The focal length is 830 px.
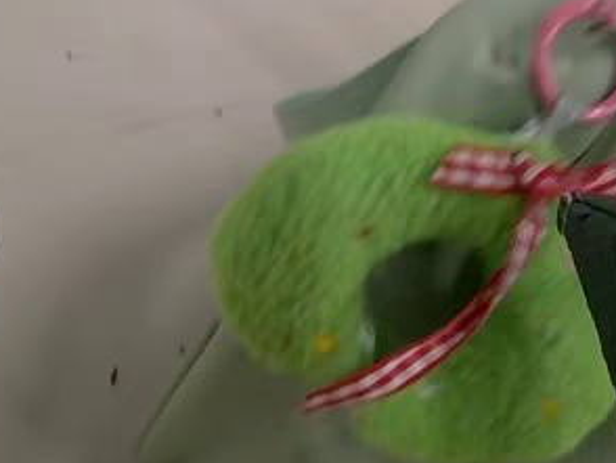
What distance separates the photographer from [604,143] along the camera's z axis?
0.169m

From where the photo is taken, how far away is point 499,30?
18.4cm

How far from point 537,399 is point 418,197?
0.037m

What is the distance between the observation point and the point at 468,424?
5.59 inches

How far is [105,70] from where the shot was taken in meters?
0.380

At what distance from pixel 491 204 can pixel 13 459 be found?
0.452 feet

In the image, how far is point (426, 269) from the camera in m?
0.140

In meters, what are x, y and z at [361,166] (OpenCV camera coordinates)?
(0.008, -0.011, 0.136)

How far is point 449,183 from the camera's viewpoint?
0.441 feet

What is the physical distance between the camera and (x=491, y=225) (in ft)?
0.447

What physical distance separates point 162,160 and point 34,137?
0.054 metres

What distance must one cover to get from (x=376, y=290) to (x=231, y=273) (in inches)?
0.96

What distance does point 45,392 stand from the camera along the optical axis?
223 millimetres

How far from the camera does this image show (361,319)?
0.455ft

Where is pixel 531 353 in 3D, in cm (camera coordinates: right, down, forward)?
(3.5, 1.9, 13.6)

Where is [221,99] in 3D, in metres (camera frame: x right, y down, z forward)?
(-0.043, -0.066, 0.406)

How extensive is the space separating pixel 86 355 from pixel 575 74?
152mm
